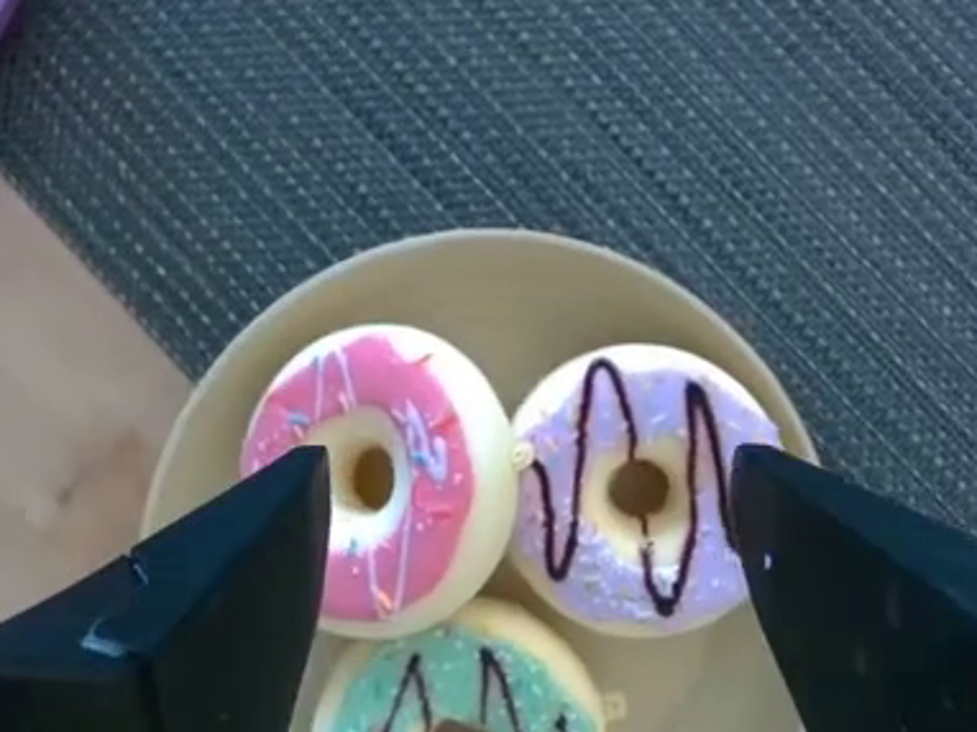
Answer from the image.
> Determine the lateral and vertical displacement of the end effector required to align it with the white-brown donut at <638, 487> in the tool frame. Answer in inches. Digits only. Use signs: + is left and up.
[-1.4, -2.5]
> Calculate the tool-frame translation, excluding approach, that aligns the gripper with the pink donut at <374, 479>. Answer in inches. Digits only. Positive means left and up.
[+1.5, -2.3]
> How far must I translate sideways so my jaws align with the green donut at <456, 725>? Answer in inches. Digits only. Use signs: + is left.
+0.6
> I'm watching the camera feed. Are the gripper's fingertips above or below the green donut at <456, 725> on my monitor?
above
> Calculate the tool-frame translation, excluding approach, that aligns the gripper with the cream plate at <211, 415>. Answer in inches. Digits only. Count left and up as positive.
[+3.4, -1.8]
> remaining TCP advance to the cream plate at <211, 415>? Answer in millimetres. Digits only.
126
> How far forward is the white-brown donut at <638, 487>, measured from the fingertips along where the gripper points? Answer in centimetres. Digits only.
11.2
